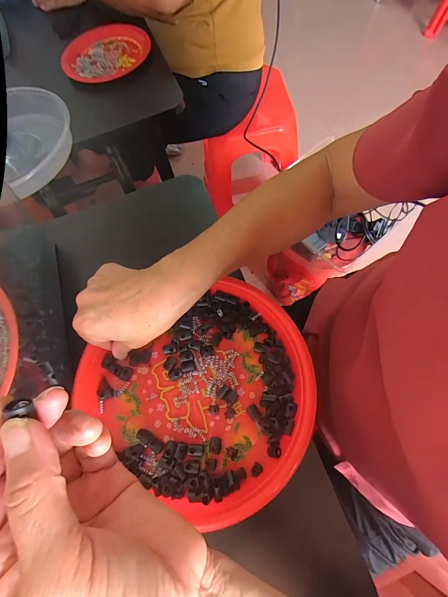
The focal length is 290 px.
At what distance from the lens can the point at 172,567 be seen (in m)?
0.12

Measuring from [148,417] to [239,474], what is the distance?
0.11 metres

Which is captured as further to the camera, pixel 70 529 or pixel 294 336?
pixel 294 336

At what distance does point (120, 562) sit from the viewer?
11.1cm

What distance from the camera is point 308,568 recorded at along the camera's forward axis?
23.6 cm

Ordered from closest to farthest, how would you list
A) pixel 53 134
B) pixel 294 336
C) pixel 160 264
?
1. pixel 160 264
2. pixel 294 336
3. pixel 53 134

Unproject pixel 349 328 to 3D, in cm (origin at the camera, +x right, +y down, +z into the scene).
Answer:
(14.6, 3.5, 34.0)

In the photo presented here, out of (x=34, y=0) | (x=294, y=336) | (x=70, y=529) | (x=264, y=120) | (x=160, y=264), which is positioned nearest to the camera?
(x=70, y=529)

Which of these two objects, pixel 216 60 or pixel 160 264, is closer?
pixel 160 264

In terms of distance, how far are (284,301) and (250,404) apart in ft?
2.68

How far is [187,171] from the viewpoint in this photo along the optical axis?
1481mm

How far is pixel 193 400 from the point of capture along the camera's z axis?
0.31m

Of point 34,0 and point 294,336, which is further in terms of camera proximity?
point 34,0

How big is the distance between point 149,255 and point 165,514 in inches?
13.71

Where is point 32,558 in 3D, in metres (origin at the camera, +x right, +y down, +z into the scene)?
(-0.066, 0.089, 0.100)

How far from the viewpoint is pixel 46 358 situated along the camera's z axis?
12.18 inches

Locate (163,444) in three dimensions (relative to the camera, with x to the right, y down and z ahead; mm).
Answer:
(-61, 148, 296)

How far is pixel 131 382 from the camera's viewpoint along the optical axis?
0.32 m

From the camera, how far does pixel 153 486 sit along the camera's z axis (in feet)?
0.91

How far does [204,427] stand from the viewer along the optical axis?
0.982 feet

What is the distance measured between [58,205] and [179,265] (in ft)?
1.81

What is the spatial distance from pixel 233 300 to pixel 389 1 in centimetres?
271.1

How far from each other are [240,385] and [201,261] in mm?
140
